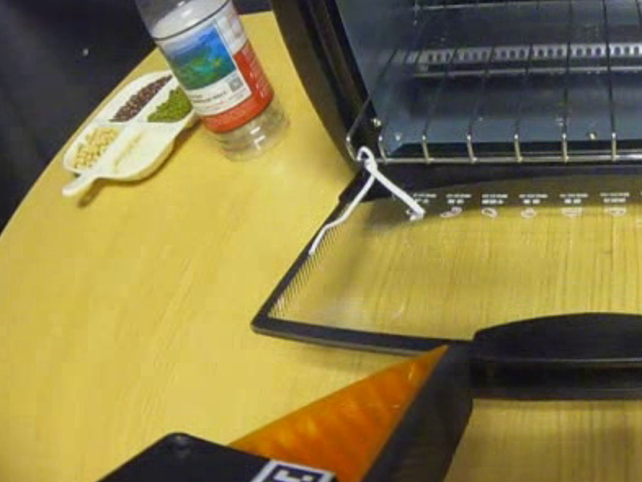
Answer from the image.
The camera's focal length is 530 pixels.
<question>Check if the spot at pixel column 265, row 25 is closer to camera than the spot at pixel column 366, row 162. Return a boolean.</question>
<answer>False</answer>
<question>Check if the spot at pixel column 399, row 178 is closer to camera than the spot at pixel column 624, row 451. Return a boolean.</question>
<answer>False</answer>
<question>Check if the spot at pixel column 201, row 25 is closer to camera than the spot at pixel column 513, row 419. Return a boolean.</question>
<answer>False</answer>
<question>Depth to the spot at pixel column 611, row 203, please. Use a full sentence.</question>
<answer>Looking through the camera, the spot at pixel column 611, row 203 is about 258mm away.</answer>
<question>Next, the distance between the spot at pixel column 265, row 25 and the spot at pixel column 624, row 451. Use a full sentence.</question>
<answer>The spot at pixel column 265, row 25 and the spot at pixel column 624, row 451 are 584mm apart.</answer>
